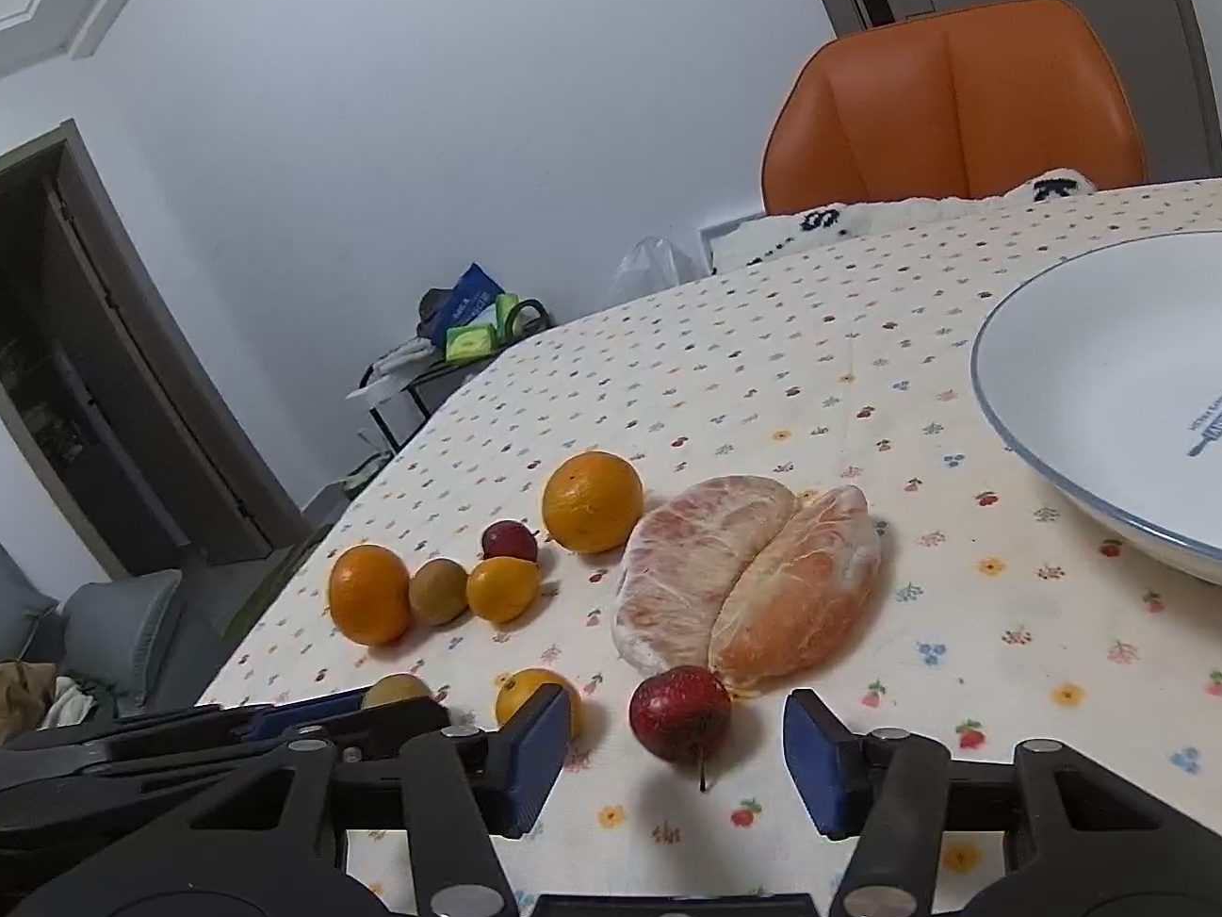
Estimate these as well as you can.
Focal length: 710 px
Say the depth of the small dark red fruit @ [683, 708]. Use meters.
0.166 meters
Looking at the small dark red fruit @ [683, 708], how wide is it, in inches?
1.0 inches
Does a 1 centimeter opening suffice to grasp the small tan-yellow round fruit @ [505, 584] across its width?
Nope
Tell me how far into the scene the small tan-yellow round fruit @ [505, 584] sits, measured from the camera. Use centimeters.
25.3 centimeters
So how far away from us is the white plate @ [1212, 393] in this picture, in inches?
7.5 inches
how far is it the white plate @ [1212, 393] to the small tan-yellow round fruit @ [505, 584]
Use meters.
0.267 meters
